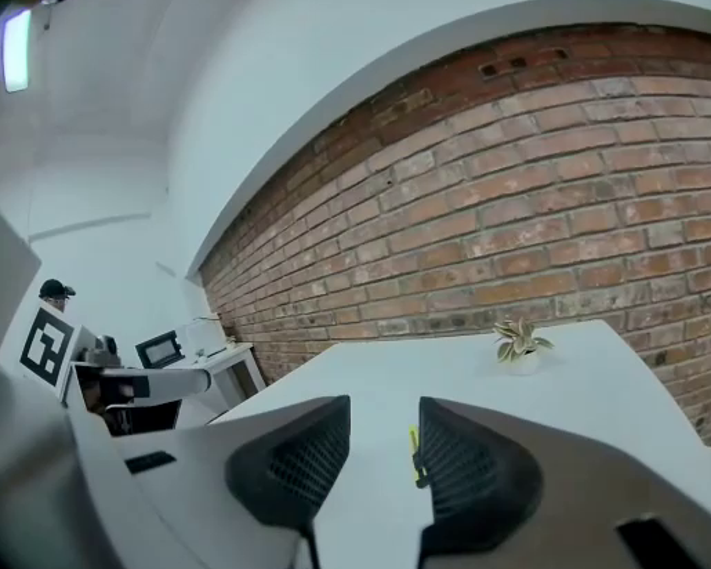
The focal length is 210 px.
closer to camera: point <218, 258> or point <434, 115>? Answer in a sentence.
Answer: Point <434, 115> is the nearer one.
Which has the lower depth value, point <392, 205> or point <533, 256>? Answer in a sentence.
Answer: That's point <533, 256>.
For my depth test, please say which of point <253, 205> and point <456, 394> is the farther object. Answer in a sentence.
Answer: Point <253, 205> is the farther one.
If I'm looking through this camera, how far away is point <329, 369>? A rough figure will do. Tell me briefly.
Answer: Roughly 0.54 m.
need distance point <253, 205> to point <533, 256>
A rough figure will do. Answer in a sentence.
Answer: I get 1.09 m.
